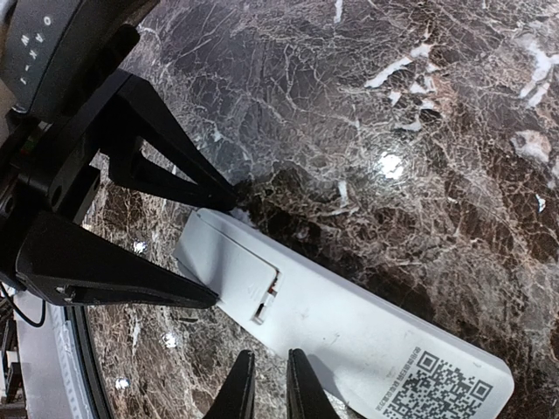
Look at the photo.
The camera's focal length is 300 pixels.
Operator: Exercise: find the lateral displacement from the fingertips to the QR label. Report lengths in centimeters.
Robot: Right: 4.8 cm.
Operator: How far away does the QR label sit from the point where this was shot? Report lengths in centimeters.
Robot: 6.8 cm.
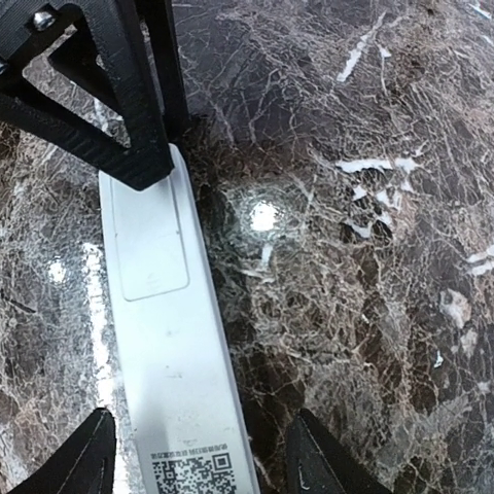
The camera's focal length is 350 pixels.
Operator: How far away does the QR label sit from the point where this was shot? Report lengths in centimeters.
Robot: 9.4 cm.
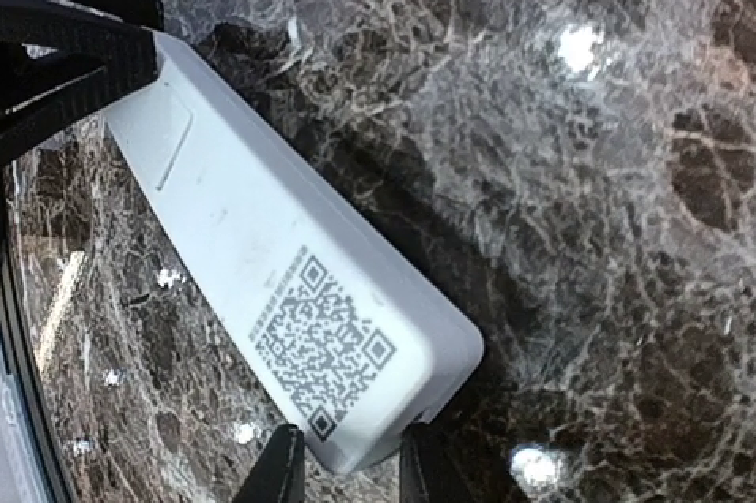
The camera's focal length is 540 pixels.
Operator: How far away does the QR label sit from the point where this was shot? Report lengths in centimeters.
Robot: 9.3 cm.
